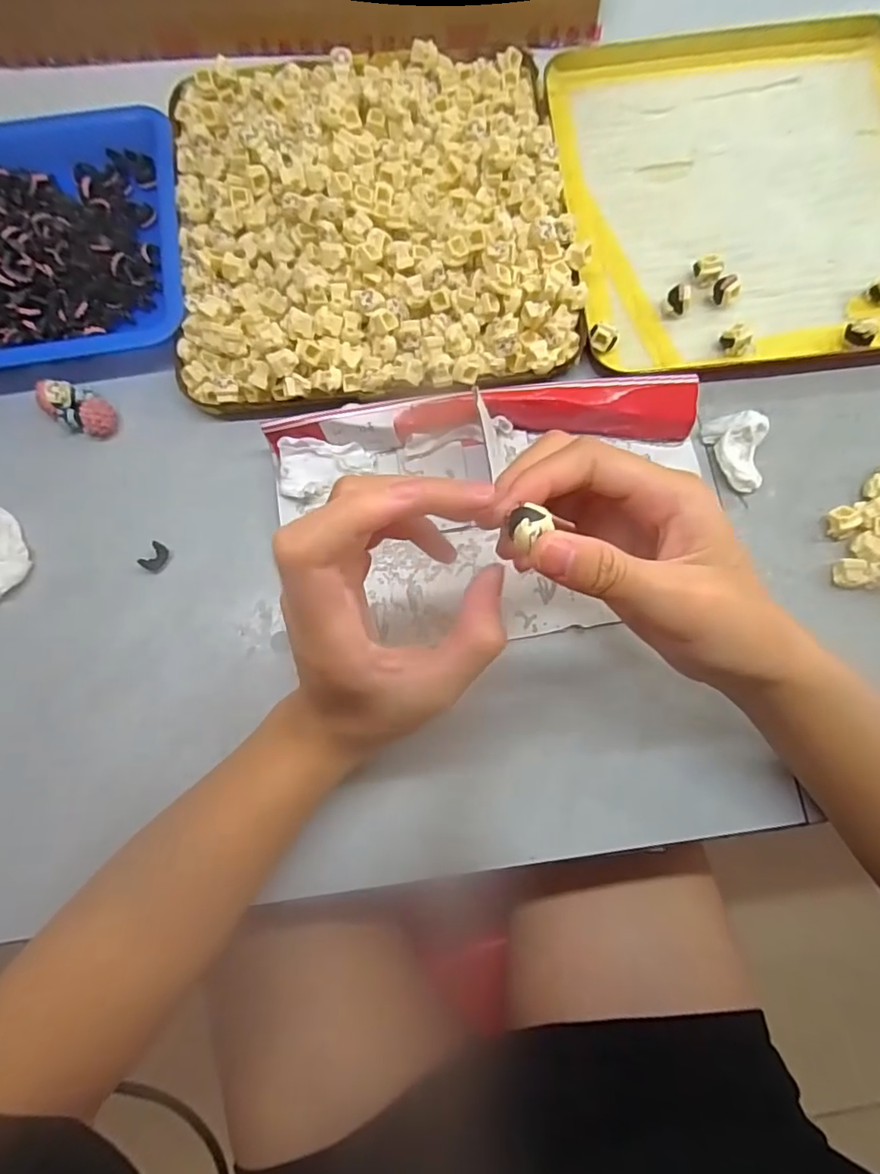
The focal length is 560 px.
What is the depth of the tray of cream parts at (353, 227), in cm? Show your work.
Endpoints: (179, 237), (577, 240)
Actual span ≈ 24.1 cm
Span in pixels = √((577 − 179)² + (240 − 237)²) = 398 px
Depth = focal length × actual span ÷ span in pixels = 560 × 24.1 ÷ 398 = 33.9 cm
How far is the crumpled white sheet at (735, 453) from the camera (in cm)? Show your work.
Endpoints: (743, 410), (743, 496)
Actual span ≈ 4.8 cm
Span in pixels = 496 − 410 = 86 px
Depth = focal length × actual span ÷ span in pixels = 560 × 4.8 ÷ 86 = 31.3 cm
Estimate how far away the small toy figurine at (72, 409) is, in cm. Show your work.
Endpoints: (35, 385), (118, 430)
Actual span ≈ 5.4 cm
Span in pixels = √((118 − 35)² + (430 − 385)²) = 94 px
Depth = focal length × actual span ÷ span in pixels = 560 × 5.4 ÷ 94 = 32.2 cm
